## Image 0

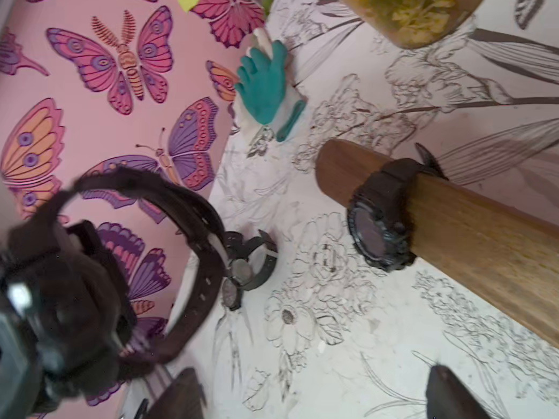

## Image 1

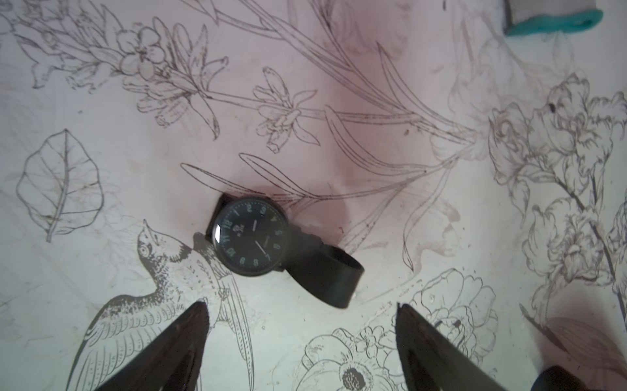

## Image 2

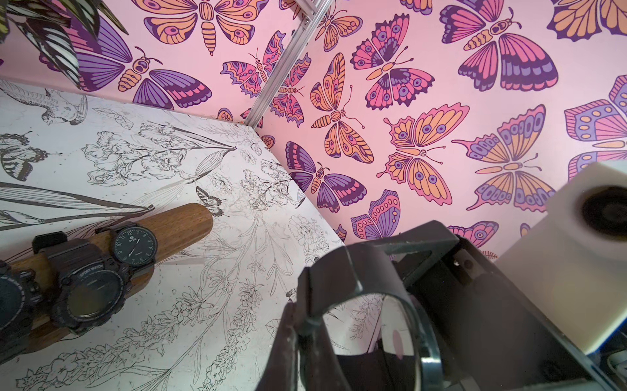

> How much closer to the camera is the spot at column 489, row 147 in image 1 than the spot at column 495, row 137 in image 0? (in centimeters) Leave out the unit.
13.0
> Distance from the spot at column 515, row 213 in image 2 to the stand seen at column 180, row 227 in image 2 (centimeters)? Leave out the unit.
68.5
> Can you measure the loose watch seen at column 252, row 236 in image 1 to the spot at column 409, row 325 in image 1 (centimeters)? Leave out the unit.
7.5
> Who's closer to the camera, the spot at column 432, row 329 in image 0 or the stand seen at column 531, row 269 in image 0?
stand seen at column 531, row 269 in image 0
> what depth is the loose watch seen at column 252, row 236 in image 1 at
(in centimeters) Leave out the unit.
11.0
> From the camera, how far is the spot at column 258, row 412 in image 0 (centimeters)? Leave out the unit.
44.0
